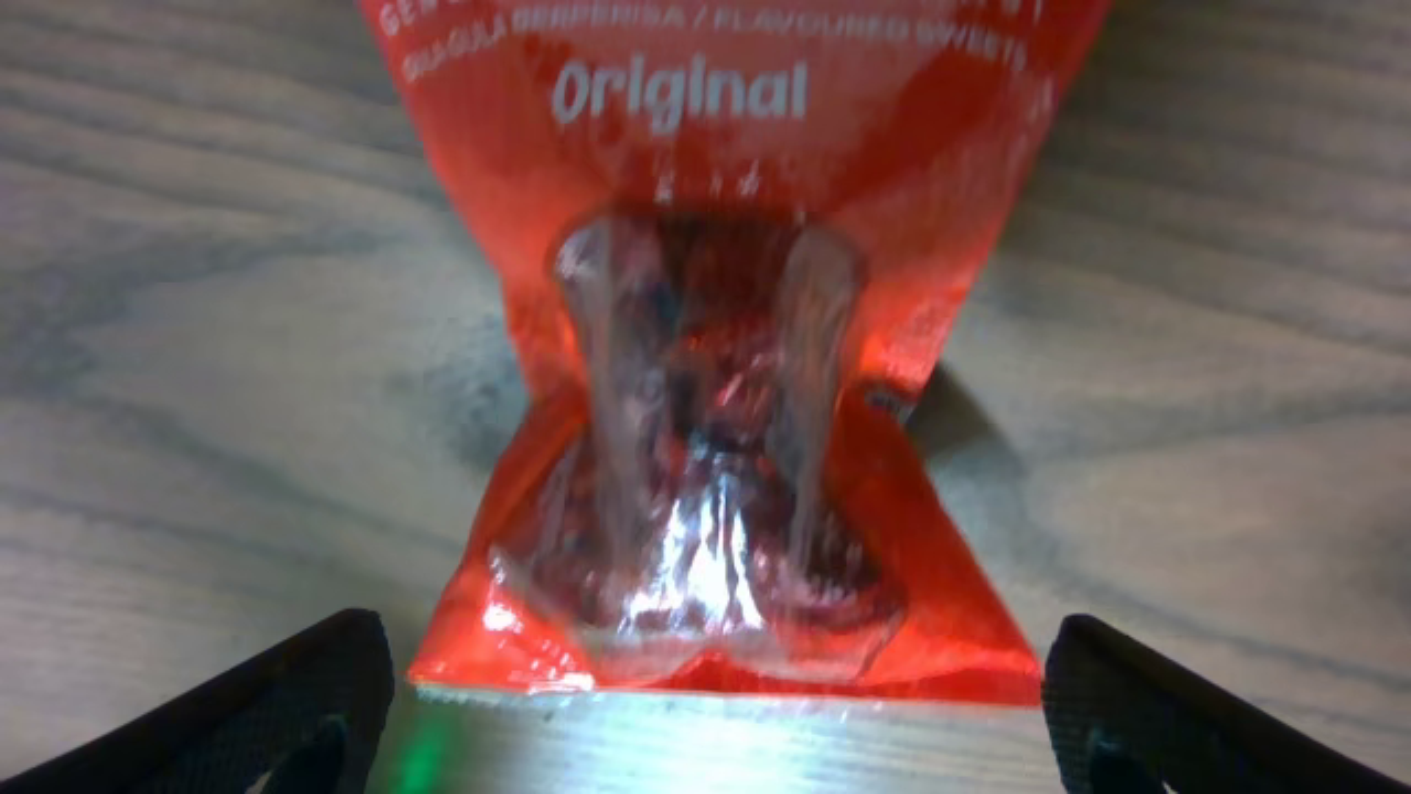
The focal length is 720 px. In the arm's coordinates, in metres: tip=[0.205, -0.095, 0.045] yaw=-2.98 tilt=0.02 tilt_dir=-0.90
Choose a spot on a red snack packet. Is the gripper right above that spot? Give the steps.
Red snack packet: at (733, 168)
Spot straight below the gripper: (704, 627)
Error right in the image ≈ 0.003 m
Error up in the image ≈ 0.060 m
Image right, in the arm's axes = (cos(yaw), sin(yaw)) = (cos(-2.98), sin(-2.98)) = (-0.987, -0.161)
Image up, in the arm's axes = (-sin(yaw), cos(yaw)) = (0.161, -0.987)
Move = error right × image right + error up × image up = 0.003 × (-0.987, -0.161) + 0.060 × (0.161, -0.987) = (0.007, -0.060) m
Target = tip + move = (0.205, -0.095) + (0.007, -0.060) = (0.212, -0.155) m
Distance to move = √(0.007² + (-0.060)²) = 0.060 m
Lined up (within 0.02 m)? 0.060 ≥ 0.02, so no
